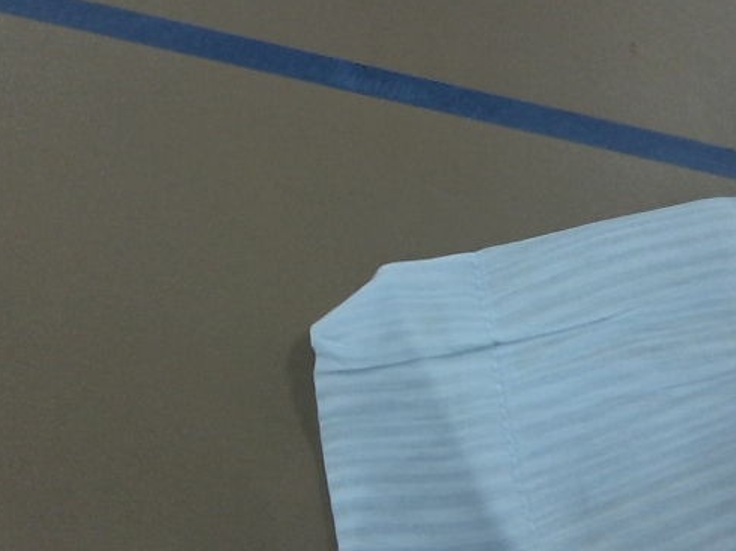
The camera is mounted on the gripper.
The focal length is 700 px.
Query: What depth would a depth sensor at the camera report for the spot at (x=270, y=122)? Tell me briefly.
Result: Approximately 198 millimetres.
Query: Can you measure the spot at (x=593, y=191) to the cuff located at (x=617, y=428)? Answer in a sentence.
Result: I get 67 millimetres.
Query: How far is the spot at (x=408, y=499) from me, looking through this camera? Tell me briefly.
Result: Approximately 172 millimetres.
